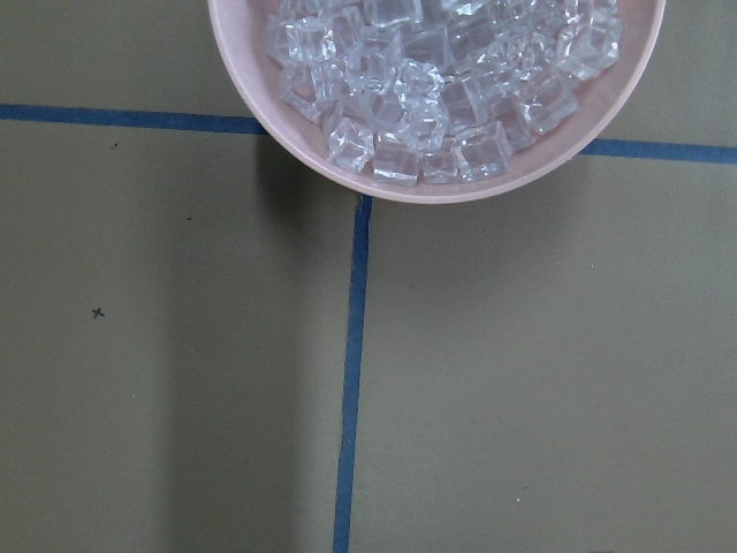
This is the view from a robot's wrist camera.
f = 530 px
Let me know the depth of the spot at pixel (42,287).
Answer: 34.6 centimetres.
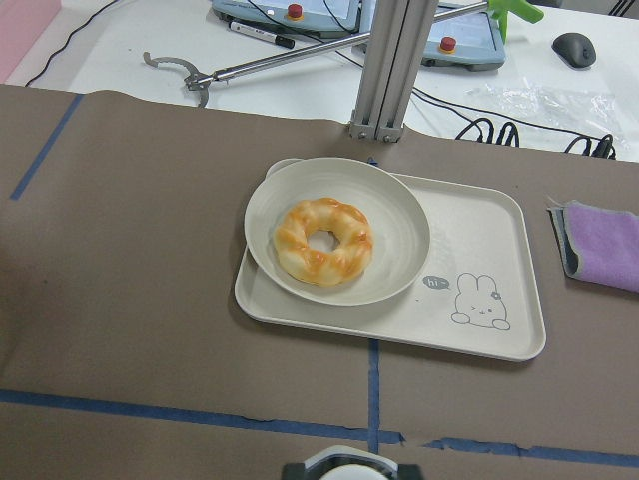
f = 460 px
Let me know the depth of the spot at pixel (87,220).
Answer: 49.7 centimetres.
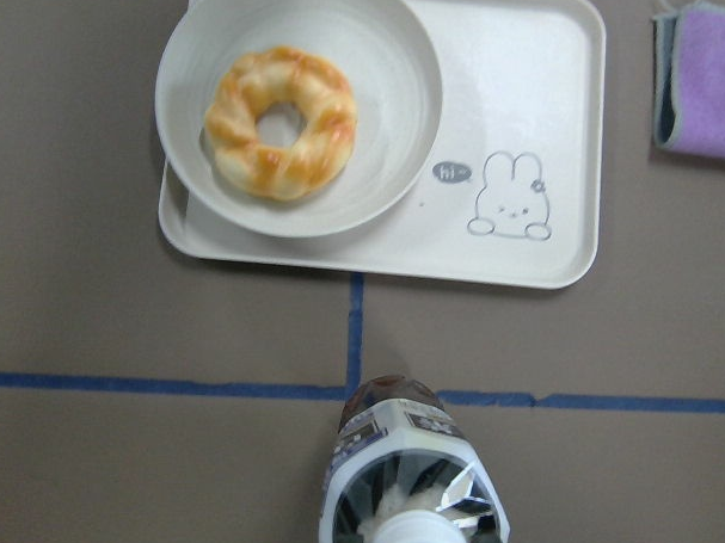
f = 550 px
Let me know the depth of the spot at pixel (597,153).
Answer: 39.9 centimetres.
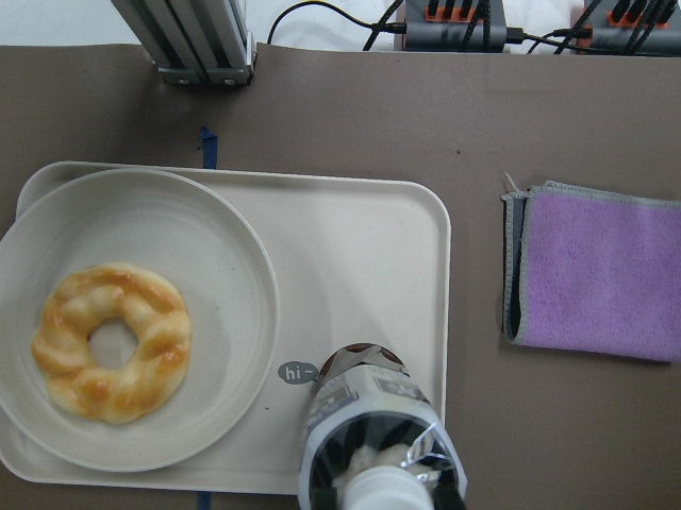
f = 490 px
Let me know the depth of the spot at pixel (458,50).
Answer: 45.8 centimetres.
